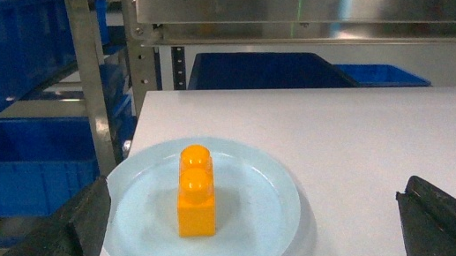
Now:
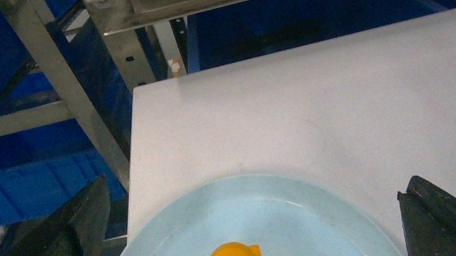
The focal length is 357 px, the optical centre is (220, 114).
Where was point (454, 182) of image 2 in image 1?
[340, 169]
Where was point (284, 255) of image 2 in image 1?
[226, 183]
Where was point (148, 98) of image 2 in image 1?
[155, 98]
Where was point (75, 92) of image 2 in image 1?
[97, 94]
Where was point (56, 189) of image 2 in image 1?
[38, 191]
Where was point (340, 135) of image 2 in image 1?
[278, 137]
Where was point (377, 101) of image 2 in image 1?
[308, 125]
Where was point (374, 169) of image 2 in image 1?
[294, 156]
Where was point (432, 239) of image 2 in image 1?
on the gripper
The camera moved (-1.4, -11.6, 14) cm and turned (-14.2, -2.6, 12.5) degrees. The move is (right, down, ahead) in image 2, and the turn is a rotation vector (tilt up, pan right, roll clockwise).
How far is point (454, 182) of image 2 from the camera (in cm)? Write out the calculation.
In image 1: (340, 169)
Lens distortion: small
Corrected for the turn = (340, 169) rotated by (14.2, 2.6, -12.5) degrees = (358, 51)
Shift in y = 51 - 182 = -131 px
Pixels from centre = 51 - 114 = -63 px
Depth = (focal length · move down - pixels from centre · move ahead) / shift = (357 · (-11.6) - (-63) · 14) / (-131) = (-4141.2 - (-882)) / (-131) = -3259.2 / (-131) = 24.9 cm
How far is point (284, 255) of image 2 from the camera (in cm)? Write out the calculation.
In image 1: (226, 183)
Lens distortion: small
Corrected for the turn = (226, 183) rotated by (14.2, 2.6, -12.5) degrees = (247, 90)
Shift in y = 90 - 255 = -165 px
Pixels from centre = 90 - 114 = -24 px
Depth = (focal length · move down - pixels from centre · move ahead) / shift = (357 · (-11.6) - (-24) · 14) / (-165) = (-4141.2 - (-336)) / (-165) = -3805.2 / (-165) = 23.1 cm
